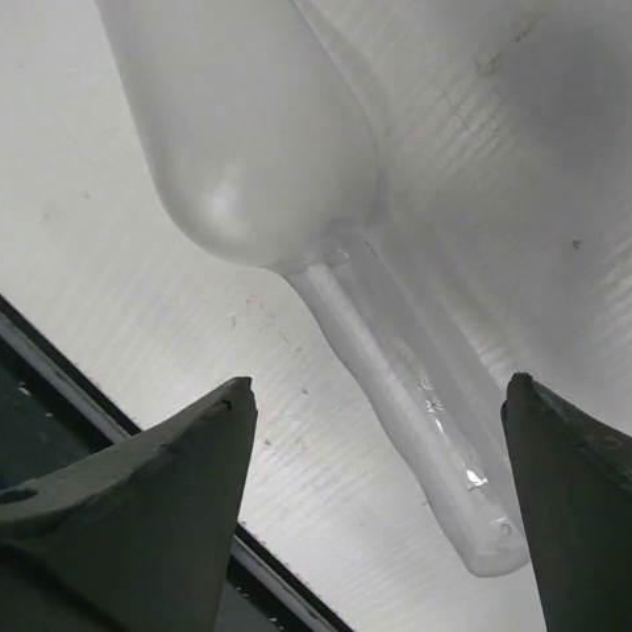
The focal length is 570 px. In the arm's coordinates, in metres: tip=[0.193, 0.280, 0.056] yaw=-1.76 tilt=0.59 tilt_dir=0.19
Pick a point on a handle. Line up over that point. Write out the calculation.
Handle: pixel (353, 296)
Going straight down, the gripper lands at: (411, 334)
Offset right in the picture ≈ -0.020 m
Offset up in the picture ≈ 0.012 m
Picture right, in the arm's axes = (cos(yaw), sin(yaw)) = (cos(-1.76), sin(-1.76)) = (-0.188, -0.982)
Picture up, in the arm's axes = (-sin(yaw), cos(yaw)) = (0.982, -0.188)
Move = offset right × picture right + offset up × picture up = -0.020 × (-0.188, -0.982) + 0.012 × (0.982, -0.188) = (0.016, 0.017) m
Target = tip + move = (0.193, 0.280) + (0.016, 0.017) = (0.209, 0.297) m
Length of the move = √(0.016² + 0.017²) = 0.023 m
Lined up already (within 0.02 m)? 0.023 ≥ 0.02, so no
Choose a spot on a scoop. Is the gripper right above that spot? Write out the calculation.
Scoop: pixel (257, 141)
Going straight down, the gripper lands at: (411, 334)
Offset right in the picture ≈ -0.050 m
Offset up in the picture ≈ 0.061 m
Picture right, in the arm's axes = (cos(yaw), sin(yaw)) = (cos(-1.76), sin(-1.76)) = (-0.188, -0.982)
Picture up, in the arm's axes = (-sin(yaw), cos(yaw)) = (0.982, -0.188)
Move = offset right × picture right + offset up × picture up = -0.050 × (-0.188, -0.982) + 0.061 × (0.982, -0.188) = (0.069, 0.038) m
Target = tip + move = (0.193, 0.280) + (0.069, 0.038) = (0.262, 0.318) m
Length of the move = √(0.069² + 0.038²) = 0.079 m
Lined up (within 0.02 m)? 0.079 ≥ 0.02, so no
